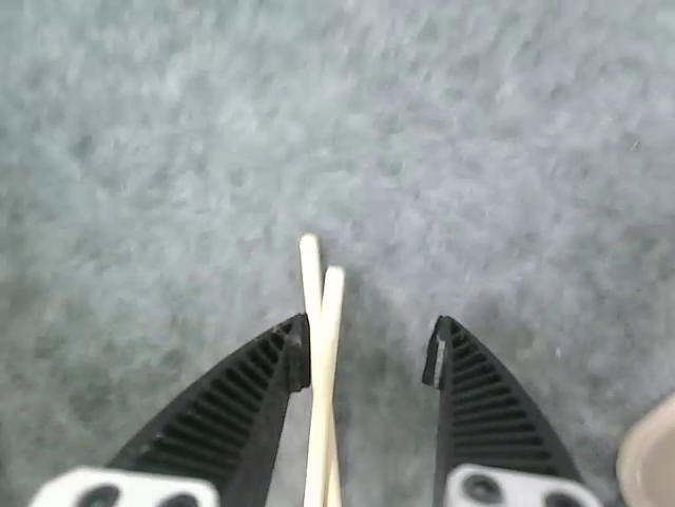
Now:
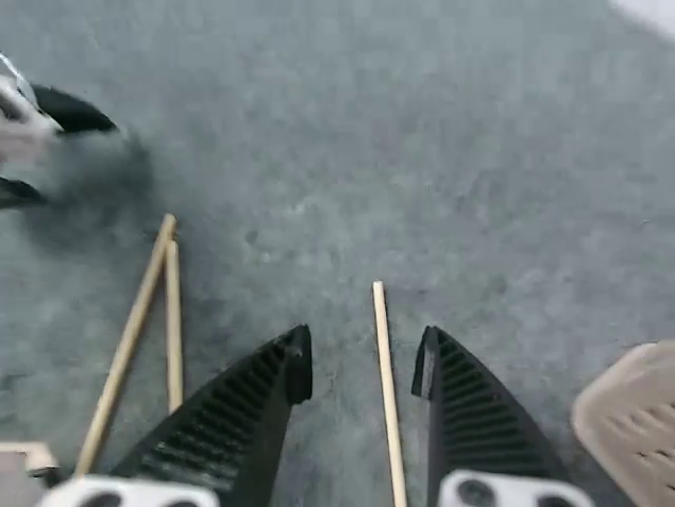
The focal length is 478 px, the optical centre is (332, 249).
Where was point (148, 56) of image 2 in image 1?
out of view
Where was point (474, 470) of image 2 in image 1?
on the gripper
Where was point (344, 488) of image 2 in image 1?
out of view
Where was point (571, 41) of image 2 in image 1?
out of view
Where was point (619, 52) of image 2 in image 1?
out of view
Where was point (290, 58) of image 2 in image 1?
out of view
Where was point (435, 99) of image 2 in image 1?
out of view
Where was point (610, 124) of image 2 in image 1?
out of view
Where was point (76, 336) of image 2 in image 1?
out of view
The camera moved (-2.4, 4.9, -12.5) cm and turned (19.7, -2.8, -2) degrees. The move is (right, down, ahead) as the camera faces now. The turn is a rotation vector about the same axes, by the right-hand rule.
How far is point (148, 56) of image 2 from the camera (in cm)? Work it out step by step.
In image 1: out of view, so can't triangulate
Depth ≈ 35.9 cm
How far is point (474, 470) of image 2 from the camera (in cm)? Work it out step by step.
In image 1: it moves with the camera, so can't triangulate
Depth ≈ 8.0 cm
